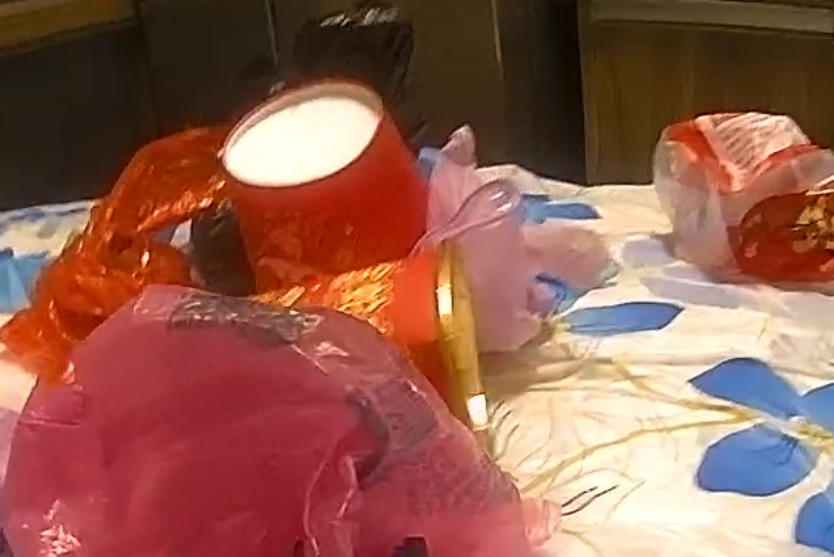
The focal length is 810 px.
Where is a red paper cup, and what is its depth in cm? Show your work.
Position in the image: (330, 193)
Endpoints: (234, 202), (413, 157)
Span in the image = sqrt((413 - 234)^2 + (202 - 157)^2) = 185 px
Real span: about 5.7 cm
Depth = focal length * real span / span in the image = 810 * 5.7 / 185 = 25.0 cm
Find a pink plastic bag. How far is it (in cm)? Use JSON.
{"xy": [214, 435], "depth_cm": 12.3}
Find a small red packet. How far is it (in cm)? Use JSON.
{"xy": [766, 205], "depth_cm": 32.1}
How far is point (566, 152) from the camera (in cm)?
97.1
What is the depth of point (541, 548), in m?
0.19
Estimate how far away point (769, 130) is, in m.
0.33
